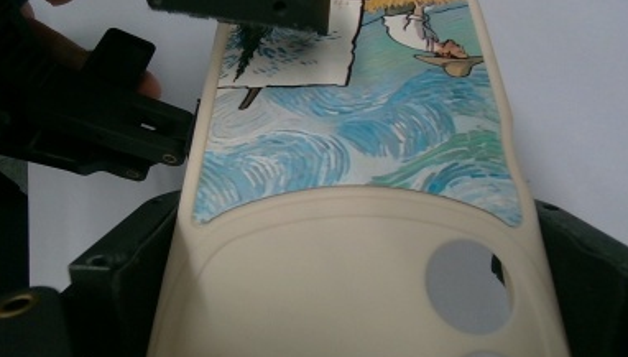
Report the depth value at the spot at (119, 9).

roughly 28.8 centimeters

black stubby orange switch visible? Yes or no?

no

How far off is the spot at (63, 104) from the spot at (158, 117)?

roughly 2.9 centimeters

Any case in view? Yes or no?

yes

